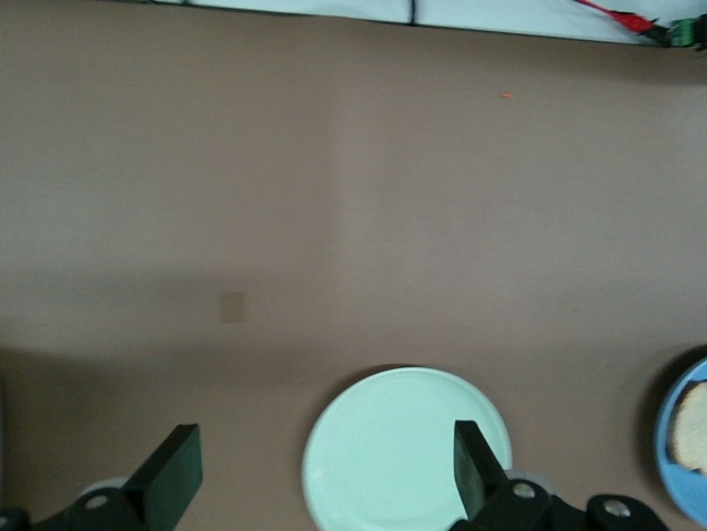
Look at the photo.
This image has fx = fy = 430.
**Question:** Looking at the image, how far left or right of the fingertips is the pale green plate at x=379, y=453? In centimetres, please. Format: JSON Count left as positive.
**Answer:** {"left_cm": -3.2}

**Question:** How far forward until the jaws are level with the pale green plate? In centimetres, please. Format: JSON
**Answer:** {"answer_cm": 24.8}

